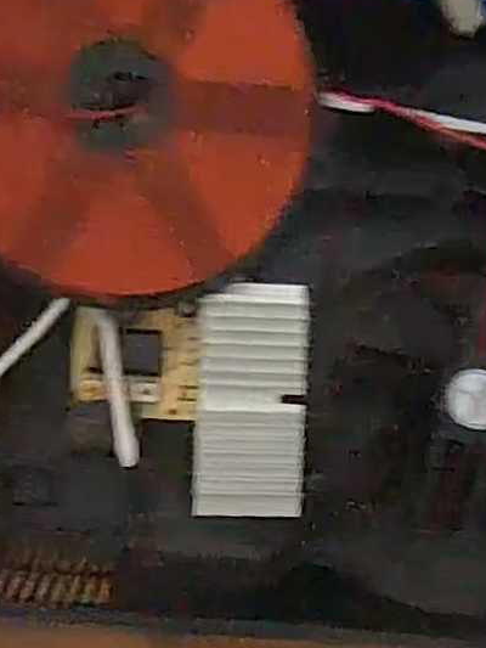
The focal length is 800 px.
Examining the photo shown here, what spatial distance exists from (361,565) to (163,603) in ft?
0.295

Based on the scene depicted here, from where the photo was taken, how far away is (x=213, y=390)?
0.342 meters

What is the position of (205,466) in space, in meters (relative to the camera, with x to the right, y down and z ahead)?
(-0.016, 0.062, 0.340)

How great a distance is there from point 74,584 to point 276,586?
3.45 inches

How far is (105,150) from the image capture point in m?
0.334

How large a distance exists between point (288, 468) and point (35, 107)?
0.175 m

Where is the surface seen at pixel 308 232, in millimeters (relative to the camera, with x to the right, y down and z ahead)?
(29, -38, 356)

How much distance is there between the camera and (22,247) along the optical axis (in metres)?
0.327

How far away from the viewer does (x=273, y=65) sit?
1.110ft

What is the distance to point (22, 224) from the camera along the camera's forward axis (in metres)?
0.326

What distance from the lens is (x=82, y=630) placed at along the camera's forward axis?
0.334m

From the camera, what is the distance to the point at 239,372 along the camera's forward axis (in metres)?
0.344

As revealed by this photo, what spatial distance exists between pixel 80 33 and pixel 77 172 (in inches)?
1.97

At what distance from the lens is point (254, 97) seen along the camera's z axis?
13.41 inches

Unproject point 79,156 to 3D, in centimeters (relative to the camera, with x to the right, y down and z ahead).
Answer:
(-6.4, -6.4, 33.2)

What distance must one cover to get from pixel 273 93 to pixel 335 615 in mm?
226

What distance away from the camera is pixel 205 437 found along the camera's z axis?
1.119ft

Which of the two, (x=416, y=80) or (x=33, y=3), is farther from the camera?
(x=416, y=80)

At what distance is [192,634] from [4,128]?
22.0 centimetres
